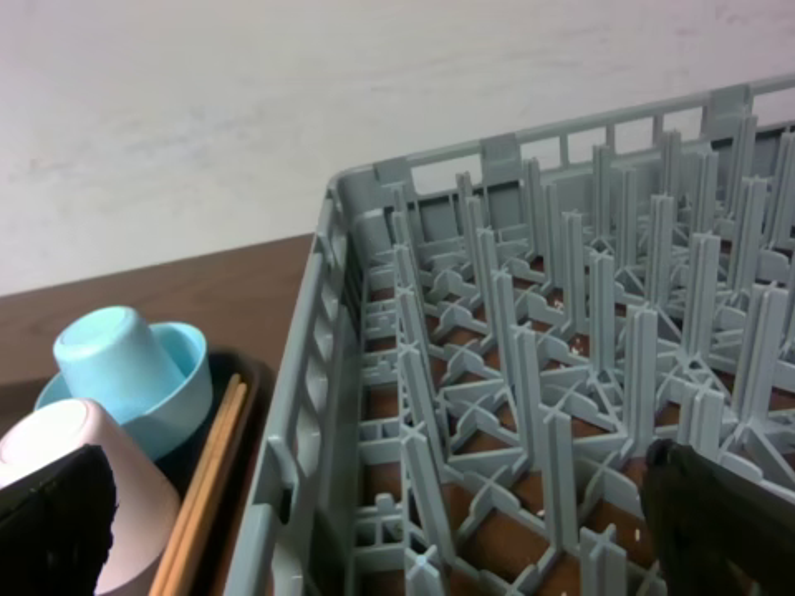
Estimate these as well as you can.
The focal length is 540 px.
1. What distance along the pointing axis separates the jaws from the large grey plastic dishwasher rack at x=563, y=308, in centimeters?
Around 27.3 centimeters to go.
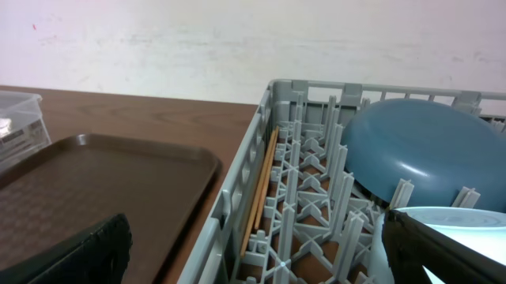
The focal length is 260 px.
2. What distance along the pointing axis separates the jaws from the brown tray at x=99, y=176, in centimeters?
Around 25.6 centimeters to go.
